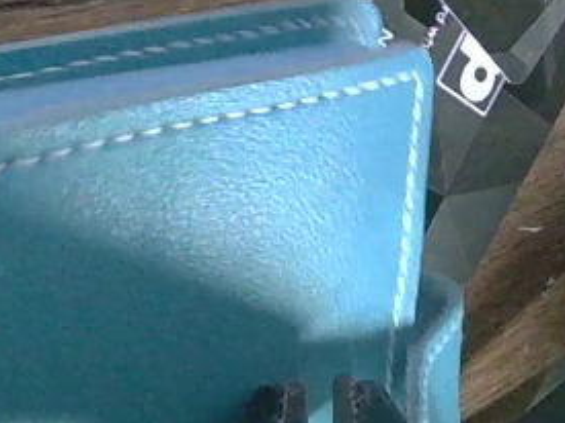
I need to know: is pixel column 153, row 7 nearer the camera than pixel column 29, row 134 is?
=> No
I need to know: is pixel column 563, row 319 nearer the camera than pixel column 327, row 40 is?
=> No
I need to know: is pixel column 25, row 294 nearer the camera than pixel column 397, row 274 is?
=> Yes
what depth is pixel column 358, row 280 at
In cm, please.
=> 9.5 cm
Any idea how far pixel column 25, row 294 is from pixel column 29, row 134? In cm, please.
=> 1.5 cm
